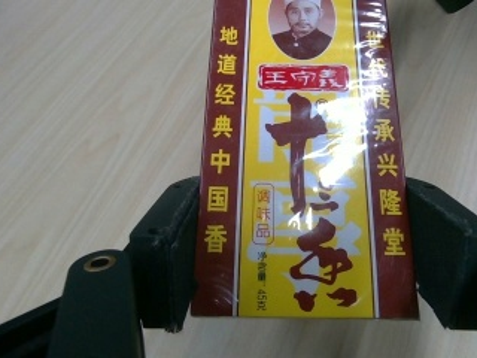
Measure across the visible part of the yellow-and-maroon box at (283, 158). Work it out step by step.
Physical span ≈ 5.1 cm
Opposite edges: (203, 158), (403, 158)
Span in the image = 403 − 203 = 200 px
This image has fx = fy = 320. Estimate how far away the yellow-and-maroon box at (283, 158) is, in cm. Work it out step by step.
Depth = focal length × physical span ÷ span in the image = 320 × 5.1 ÷ 200 = 8.2 cm
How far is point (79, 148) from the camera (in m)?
0.220
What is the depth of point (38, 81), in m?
0.268
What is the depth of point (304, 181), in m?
0.080
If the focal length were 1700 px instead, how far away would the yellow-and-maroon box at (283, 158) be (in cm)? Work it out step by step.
Depth = focal length × physical span ÷ span in the image = 1700 × 5.1 ÷ 200 = 43.4 cm
